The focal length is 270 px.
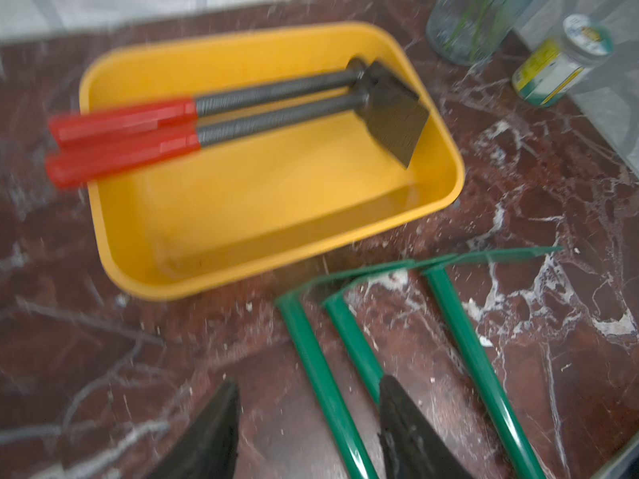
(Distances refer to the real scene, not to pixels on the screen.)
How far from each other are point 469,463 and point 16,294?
1.515 feet

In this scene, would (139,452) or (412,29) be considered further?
(412,29)

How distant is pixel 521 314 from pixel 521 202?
15.2cm

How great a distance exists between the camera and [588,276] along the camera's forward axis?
371mm

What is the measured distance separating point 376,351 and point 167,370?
0.679ft

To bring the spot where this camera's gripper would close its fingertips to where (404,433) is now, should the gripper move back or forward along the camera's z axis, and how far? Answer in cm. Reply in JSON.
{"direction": "back", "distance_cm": 2.4}

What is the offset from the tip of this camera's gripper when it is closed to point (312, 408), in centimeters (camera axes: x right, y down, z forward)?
(-0.4, 10.3, 16.4)

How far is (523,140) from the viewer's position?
434 millimetres

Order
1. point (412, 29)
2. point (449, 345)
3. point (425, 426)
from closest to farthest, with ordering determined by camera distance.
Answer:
point (425, 426) < point (449, 345) < point (412, 29)

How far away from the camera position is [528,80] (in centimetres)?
44.7

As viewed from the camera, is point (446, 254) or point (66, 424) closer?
point (66, 424)

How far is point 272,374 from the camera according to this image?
0.861 feet

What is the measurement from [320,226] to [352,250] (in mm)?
47

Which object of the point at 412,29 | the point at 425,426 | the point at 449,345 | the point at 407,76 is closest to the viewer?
the point at 425,426

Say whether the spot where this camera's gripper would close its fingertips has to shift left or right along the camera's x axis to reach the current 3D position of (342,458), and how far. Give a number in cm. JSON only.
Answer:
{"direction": "right", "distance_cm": 2.4}

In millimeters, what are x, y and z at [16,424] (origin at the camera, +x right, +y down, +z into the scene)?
(-253, 144, 214)

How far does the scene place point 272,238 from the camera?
0.303 metres

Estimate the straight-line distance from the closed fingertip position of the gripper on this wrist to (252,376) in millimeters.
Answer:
190

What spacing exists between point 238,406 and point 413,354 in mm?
246

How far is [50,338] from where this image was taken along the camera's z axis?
0.777 ft

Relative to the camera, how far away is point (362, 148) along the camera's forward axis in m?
0.367

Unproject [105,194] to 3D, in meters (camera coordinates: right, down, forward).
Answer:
(-0.185, -0.037, 0.224)

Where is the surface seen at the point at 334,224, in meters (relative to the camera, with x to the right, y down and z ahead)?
(0.018, -0.017, 0.323)

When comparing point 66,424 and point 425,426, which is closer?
point 425,426

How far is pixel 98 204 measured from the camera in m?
0.212

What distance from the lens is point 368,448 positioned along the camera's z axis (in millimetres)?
259

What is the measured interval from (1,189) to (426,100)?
473mm
